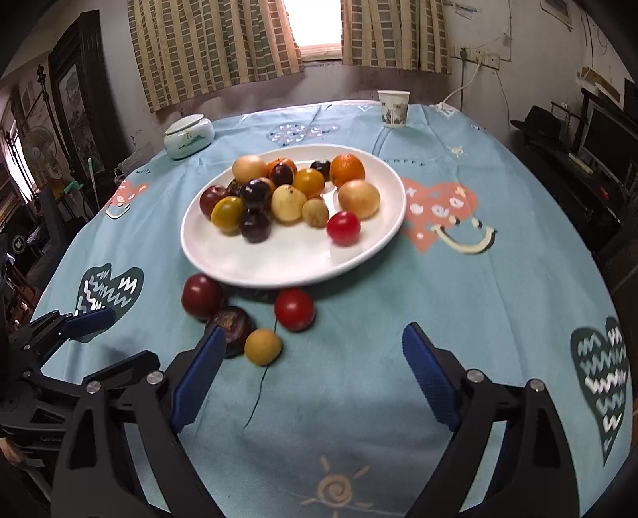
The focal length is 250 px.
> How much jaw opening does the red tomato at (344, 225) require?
Approx. 3.1 cm
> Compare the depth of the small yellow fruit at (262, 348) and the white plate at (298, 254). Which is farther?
The white plate
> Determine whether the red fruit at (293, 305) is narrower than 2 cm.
No
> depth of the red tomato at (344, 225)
Approx. 22.2 cm
